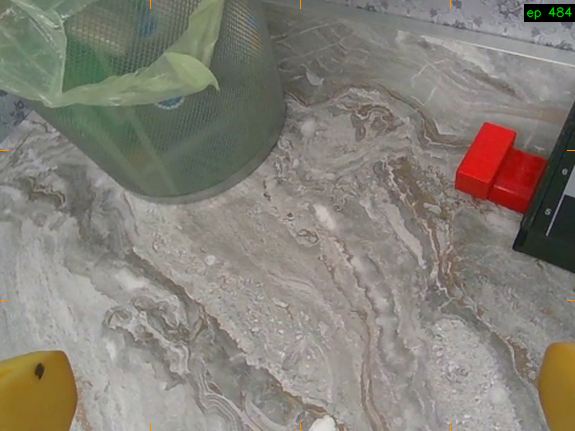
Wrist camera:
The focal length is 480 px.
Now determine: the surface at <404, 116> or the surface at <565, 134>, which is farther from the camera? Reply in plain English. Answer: From the camera's viewpoint, the farther of the surface at <404, 116> and the surface at <565, 134> is the surface at <404, 116>.
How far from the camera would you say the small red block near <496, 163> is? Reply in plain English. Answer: Relative to the camera, the small red block near <496, 163> sits at a depth of 39.3 centimeters.
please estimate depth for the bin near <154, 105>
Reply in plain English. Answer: The bin near <154, 105> sits 35.2 centimeters from the camera.
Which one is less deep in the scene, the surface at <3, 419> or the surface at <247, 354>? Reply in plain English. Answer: Weighing the surface at <3, 419> against the surface at <247, 354> for camera distance, the nearer is the surface at <3, 419>.
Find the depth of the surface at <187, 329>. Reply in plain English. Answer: Looking through the camera, the surface at <187, 329> is about 42.1 centimeters away.
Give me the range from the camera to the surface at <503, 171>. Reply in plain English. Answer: The photo places the surface at <503, 171> at a depth of 39.8 centimeters.
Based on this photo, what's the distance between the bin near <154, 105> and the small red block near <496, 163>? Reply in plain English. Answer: The vector from the bin near <154, 105> to the small red block near <496, 163> has a length of 28.2 centimeters.
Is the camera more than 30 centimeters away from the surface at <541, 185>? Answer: yep
